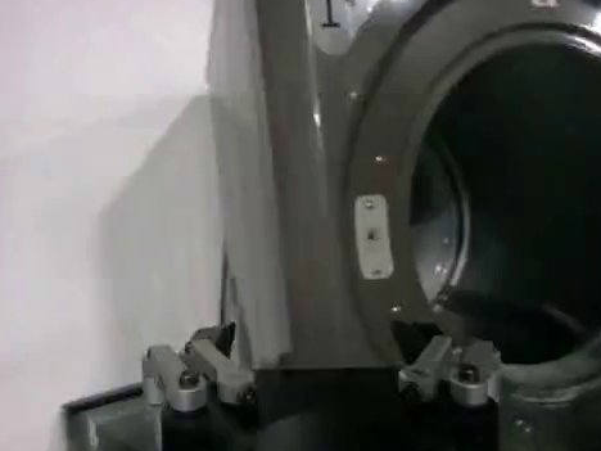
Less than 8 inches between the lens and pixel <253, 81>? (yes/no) No.
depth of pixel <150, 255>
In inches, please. Its depth is about 39.3 inches.
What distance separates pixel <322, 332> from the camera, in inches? Around 15.8 inches.
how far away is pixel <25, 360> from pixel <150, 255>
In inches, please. Somewhere around 13.3 inches.
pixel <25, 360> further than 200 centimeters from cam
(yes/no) No.
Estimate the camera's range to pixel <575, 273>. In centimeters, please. 60.1 centimeters, roughly.
